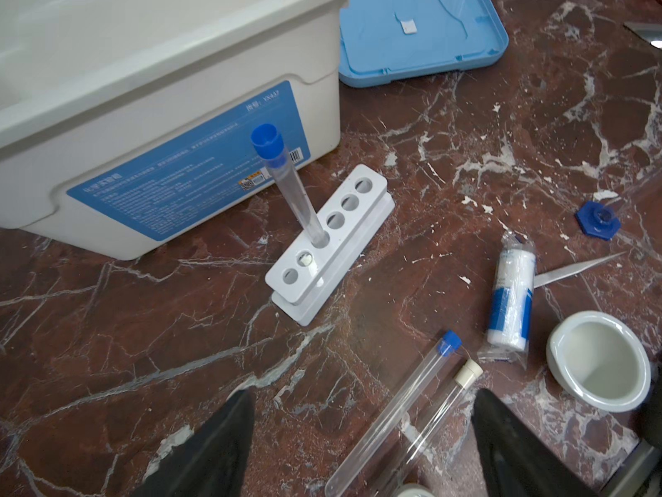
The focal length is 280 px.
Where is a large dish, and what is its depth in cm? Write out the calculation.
Pixel: (599, 360)
Edges: (577, 398), (624, 324)
Span in the image = √((624 − 577)² + (398 − 324)²) = 88 px
Physical span ≈ 7.1 cm
Depth = focal length × physical span / span in the image = 280 × 7.1 / 88 = 22.6 cm
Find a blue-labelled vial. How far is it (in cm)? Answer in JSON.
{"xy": [510, 295], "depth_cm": 24.7}
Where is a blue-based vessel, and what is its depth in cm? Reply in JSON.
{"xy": [599, 218], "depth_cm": 29.6}
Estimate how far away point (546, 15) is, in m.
0.426
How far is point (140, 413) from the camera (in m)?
0.252
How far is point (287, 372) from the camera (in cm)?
26.0
